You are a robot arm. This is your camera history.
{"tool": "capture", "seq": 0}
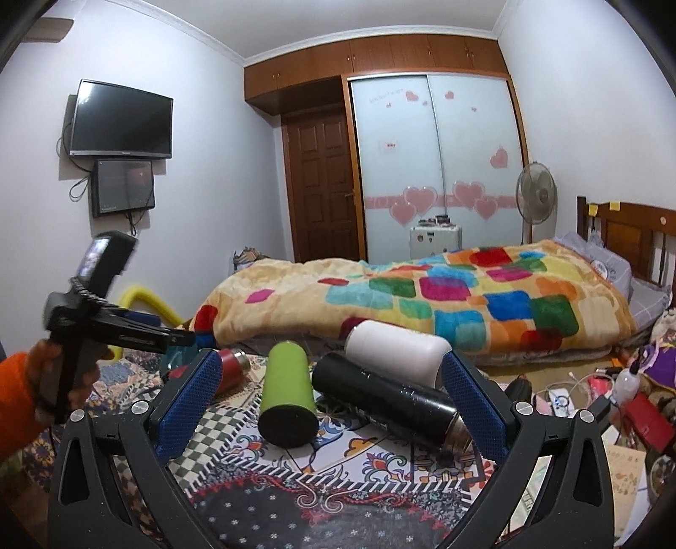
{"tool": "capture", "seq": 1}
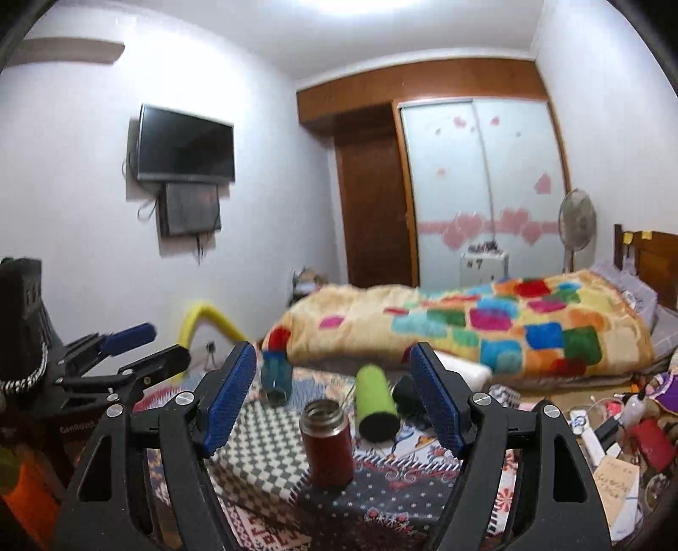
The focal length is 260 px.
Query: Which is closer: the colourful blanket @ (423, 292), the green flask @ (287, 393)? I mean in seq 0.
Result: green flask
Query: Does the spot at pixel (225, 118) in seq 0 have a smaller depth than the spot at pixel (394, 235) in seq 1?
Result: yes
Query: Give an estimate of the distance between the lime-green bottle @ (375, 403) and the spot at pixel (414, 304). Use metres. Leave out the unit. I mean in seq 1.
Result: 0.81
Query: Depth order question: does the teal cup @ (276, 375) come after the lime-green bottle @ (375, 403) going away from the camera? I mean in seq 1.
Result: yes
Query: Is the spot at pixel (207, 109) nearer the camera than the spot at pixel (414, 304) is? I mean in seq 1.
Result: no
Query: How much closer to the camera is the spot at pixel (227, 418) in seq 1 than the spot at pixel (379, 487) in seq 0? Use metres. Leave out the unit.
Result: 0.11
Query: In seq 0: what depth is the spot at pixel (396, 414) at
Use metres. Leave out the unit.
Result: 0.23
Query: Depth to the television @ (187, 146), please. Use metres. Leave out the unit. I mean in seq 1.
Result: 1.21
